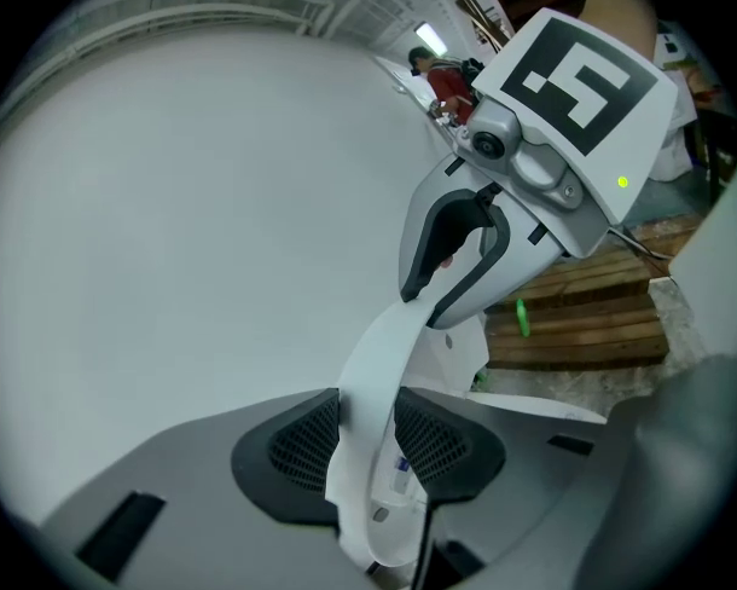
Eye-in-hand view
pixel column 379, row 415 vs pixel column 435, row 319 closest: Pixel column 379, row 415
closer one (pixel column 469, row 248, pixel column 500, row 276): Pixel column 500, row 276
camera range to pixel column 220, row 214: 34.1 centimeters
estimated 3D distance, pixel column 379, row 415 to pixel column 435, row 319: 7.2 centimeters
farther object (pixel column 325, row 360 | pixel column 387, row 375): Pixel column 325, row 360
